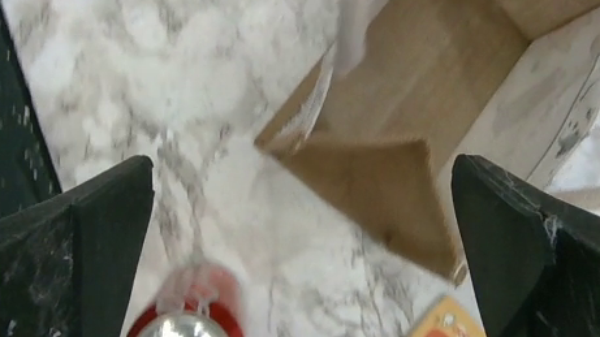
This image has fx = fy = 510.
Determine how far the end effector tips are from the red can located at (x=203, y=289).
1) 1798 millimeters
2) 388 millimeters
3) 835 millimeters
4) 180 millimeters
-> 4)
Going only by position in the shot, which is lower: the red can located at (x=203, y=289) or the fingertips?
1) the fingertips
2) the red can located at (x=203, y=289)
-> 2)
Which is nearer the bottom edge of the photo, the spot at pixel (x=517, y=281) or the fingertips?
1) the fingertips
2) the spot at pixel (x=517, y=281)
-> 2)
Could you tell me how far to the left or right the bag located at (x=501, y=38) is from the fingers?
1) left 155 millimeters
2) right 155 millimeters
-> 2)
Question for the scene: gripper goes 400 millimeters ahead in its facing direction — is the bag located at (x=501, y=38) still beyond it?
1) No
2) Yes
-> 1)
